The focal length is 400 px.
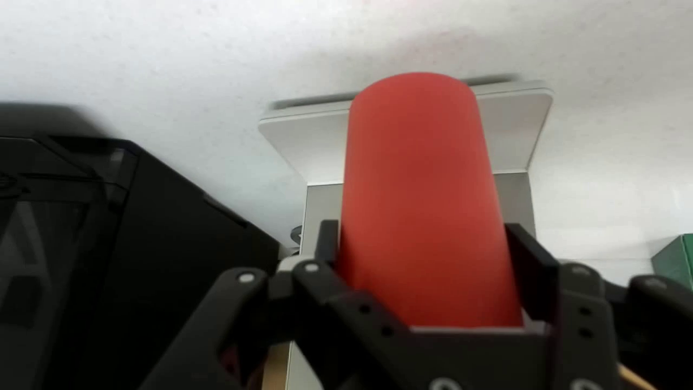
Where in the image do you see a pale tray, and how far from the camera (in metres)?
[515,129], 0.253 metres

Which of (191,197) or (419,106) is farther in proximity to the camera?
(191,197)

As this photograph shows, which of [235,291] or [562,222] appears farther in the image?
[562,222]

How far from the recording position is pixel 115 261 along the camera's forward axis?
0.328m

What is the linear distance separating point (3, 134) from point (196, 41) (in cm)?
16.7

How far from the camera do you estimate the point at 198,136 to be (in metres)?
0.334

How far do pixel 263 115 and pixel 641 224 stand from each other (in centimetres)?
44.2

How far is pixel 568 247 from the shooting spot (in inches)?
21.56

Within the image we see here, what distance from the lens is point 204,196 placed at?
1.481 feet

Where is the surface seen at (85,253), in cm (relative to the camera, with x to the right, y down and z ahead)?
(-20.9, 4.5, 31.5)

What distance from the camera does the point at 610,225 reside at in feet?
1.519

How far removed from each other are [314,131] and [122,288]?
217 millimetres

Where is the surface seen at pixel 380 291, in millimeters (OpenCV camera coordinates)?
(11, 32, 134)

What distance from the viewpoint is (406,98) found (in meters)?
0.172

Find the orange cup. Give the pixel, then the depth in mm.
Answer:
(416, 179), 151 mm

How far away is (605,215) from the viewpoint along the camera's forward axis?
17.18 inches

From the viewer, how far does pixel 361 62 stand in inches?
9.39

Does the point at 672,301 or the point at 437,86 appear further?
the point at 437,86

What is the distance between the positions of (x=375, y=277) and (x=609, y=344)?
0.070 m
